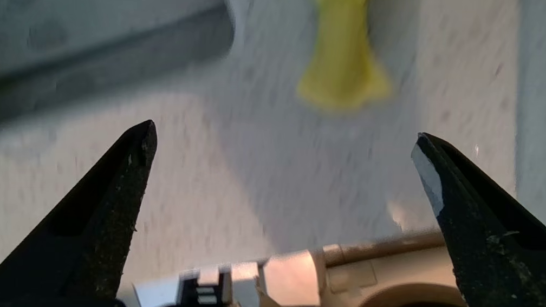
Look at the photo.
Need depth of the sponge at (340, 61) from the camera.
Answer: Approximately 4.6 in
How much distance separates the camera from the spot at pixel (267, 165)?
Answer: Approximately 6.3 in
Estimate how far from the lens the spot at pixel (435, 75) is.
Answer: Approximately 5.6 in
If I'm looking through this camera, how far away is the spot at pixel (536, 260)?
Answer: Approximately 2.8 in
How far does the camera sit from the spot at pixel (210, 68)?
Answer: Approximately 5.7 in
